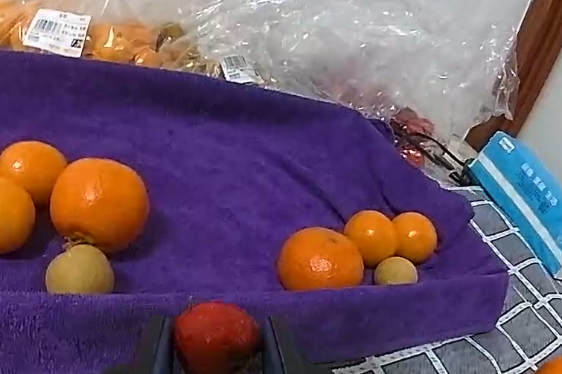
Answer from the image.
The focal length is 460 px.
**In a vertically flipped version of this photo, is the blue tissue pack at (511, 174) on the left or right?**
right

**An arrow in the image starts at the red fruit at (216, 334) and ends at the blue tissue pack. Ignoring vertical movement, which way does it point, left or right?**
right

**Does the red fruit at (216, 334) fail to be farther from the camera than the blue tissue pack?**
yes

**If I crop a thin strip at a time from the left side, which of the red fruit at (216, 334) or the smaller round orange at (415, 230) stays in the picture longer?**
the smaller round orange

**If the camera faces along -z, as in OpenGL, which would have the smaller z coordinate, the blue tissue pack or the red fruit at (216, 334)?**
the blue tissue pack

